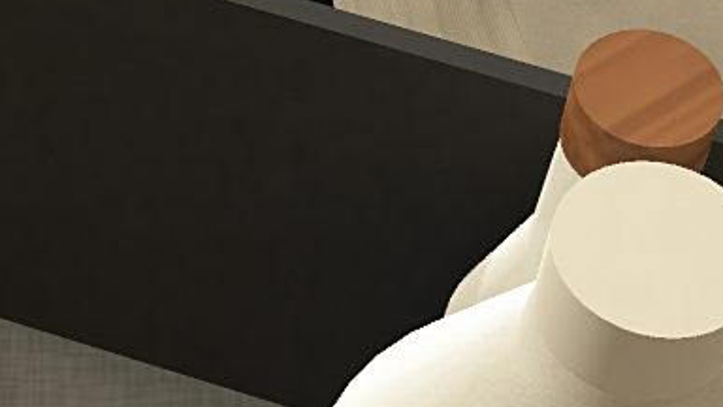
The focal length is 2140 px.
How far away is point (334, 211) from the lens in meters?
0.556

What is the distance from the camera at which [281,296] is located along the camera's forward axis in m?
0.594

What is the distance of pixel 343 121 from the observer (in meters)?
0.527

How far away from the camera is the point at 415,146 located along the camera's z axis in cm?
52.6

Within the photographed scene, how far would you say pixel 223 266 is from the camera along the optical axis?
0.591 metres
